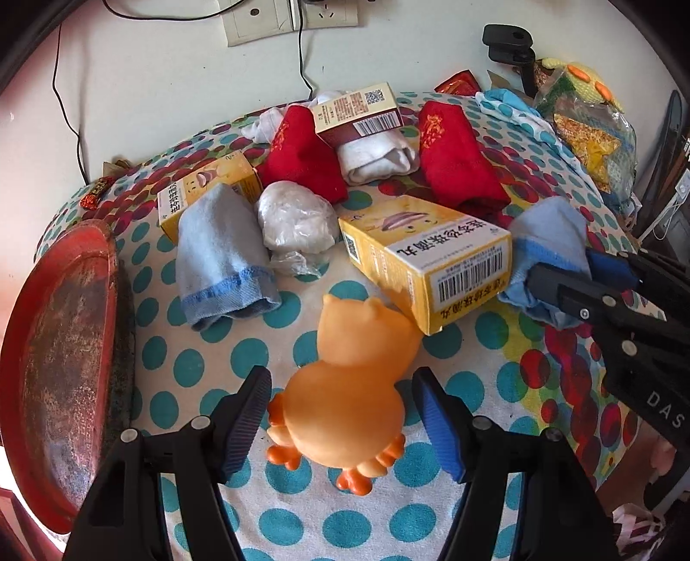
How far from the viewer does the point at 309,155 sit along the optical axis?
16.8 cm

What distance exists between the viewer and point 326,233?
0.482 feet

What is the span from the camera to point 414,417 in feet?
0.405

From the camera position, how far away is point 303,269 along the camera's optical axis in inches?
6.17

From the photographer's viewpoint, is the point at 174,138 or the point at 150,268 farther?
the point at 174,138

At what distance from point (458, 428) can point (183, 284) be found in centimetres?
16.2

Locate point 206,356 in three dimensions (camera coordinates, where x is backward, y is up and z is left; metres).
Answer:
(-0.144, -0.035, 0.082)

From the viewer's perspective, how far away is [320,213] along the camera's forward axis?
0.481 ft

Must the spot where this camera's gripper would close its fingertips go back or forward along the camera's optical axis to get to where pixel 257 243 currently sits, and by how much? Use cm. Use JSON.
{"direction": "forward", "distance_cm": 2.0}

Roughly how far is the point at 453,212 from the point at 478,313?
0.066 m

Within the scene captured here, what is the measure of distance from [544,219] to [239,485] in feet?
0.694

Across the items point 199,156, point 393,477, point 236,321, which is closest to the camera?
point 393,477

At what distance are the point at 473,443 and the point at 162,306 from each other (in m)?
0.200

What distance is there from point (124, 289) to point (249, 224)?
0.367ft

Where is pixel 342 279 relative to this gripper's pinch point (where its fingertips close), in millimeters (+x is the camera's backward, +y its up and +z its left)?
(-33, 47, -1)

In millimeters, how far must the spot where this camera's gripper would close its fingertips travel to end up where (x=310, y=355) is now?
21

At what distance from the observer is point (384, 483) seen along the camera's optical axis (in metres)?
0.108

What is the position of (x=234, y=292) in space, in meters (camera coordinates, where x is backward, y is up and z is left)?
(-0.136, 0.003, 0.058)

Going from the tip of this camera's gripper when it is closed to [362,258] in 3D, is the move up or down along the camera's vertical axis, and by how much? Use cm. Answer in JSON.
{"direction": "up", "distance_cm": 5.6}

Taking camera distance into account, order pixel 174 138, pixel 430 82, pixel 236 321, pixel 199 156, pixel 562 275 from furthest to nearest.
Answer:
pixel 430 82 > pixel 174 138 > pixel 199 156 > pixel 236 321 > pixel 562 275

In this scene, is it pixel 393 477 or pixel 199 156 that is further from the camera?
pixel 199 156

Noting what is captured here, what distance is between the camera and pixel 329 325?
0.357 ft

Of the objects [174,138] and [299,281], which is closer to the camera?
[299,281]

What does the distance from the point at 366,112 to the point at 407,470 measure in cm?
21.7

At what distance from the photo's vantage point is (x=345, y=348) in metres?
0.103

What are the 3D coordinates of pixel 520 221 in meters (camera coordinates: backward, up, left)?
(-0.112, 0.041, -0.095)

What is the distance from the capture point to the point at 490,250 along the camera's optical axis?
0.301ft
